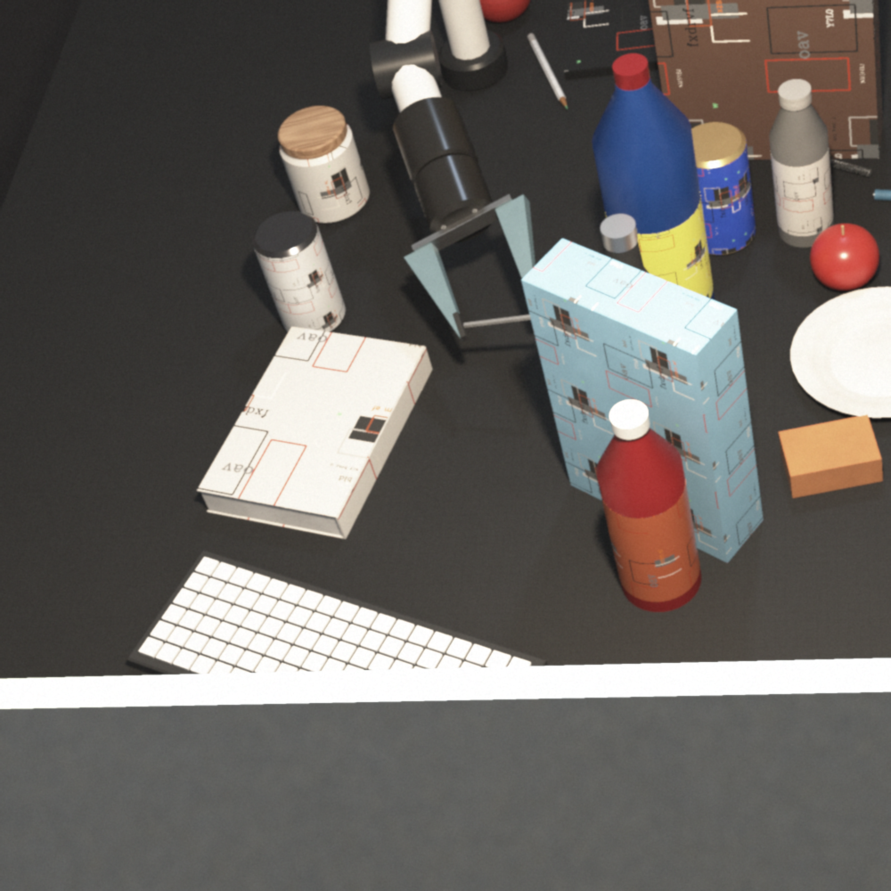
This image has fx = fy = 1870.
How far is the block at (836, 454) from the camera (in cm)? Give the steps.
Physical size ≈ 8.2 cm
Edge pixels: (784, 465), (877, 447)
Size in pixels = sqrt((877 - 784)^2 + (465 - 447)^2) = 95 px
Depth = focal length * physical size / size in pixels = 1870 * 8.2 / 95 = 161.4 cm
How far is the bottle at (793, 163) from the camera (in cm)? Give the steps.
Physical size ≈ 5.3 cm
Edge pixels: (772, 165), (829, 160)
Size in pixels = sqrt((829 - 772)^2 + (165 - 160)^2) = 57 px
Depth = focal length * physical size / size in pixels = 1870 * 5.3 / 57 = 173.9 cm
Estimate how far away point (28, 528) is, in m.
1.814
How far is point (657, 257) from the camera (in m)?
1.701
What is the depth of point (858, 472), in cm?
162.9
